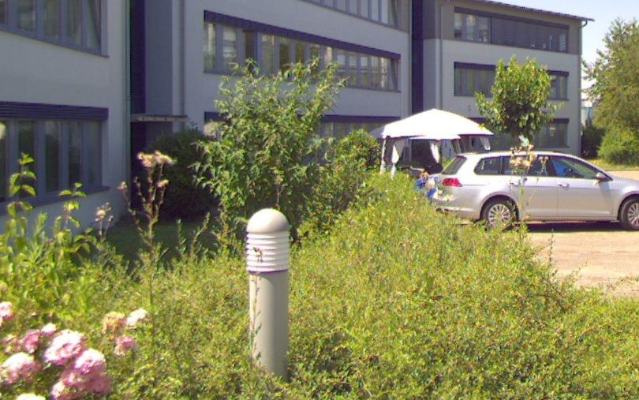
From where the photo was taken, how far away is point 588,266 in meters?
9.51

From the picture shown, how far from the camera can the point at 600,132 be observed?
49099 mm

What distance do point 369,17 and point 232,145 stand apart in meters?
30.1

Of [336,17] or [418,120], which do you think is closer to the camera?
[418,120]

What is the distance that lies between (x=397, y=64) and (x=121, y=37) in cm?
2188

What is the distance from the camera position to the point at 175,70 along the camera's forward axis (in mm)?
24908

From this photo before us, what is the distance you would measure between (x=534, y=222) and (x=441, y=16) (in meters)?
32.2

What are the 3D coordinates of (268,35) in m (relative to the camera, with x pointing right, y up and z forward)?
(-1.90, 6.08, 30.12)

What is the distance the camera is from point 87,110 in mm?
19477

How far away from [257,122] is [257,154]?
2.27 feet

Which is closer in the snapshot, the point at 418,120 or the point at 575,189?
the point at 575,189

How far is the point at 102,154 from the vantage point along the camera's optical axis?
20717 millimetres

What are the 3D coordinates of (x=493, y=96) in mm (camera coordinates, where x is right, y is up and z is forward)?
(3774, 2135, 16382)

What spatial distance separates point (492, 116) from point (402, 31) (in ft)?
85.4

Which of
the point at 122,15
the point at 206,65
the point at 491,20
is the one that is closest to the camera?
the point at 122,15

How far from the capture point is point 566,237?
12.3m

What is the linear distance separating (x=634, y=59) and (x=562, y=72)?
11518mm

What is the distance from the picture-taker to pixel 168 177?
66.3 ft

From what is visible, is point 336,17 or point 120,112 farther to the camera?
point 336,17

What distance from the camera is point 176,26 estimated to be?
980 inches

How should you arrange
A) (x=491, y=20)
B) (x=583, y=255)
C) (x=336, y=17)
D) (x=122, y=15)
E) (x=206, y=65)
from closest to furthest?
1. (x=583, y=255)
2. (x=122, y=15)
3. (x=206, y=65)
4. (x=336, y=17)
5. (x=491, y=20)

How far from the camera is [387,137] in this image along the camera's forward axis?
2682 cm

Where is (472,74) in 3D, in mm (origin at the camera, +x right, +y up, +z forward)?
(9490, 7460, 46941)
